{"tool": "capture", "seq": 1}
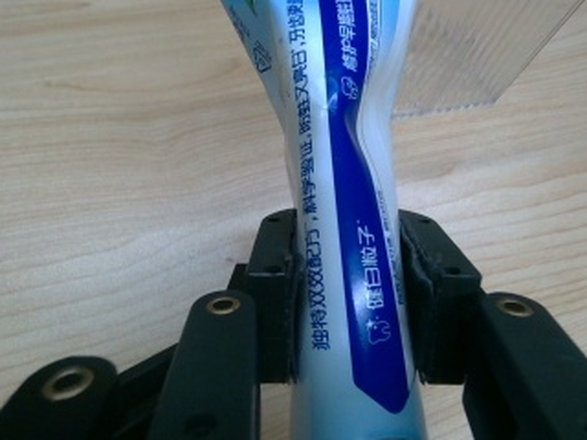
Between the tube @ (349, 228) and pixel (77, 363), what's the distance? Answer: 52 mm
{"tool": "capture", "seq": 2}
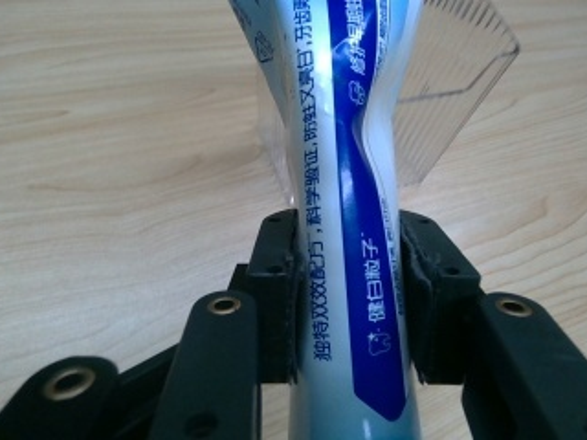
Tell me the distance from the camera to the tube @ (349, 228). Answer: 82 mm
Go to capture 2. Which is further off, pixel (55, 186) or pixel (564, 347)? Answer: Pixel (55, 186)
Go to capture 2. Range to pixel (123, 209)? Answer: 234 mm
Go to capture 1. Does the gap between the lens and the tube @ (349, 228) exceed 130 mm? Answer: No
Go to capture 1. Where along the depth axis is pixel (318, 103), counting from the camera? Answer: 84 mm
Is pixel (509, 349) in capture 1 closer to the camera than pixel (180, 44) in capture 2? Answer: Yes
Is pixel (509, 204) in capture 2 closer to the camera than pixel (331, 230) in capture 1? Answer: No
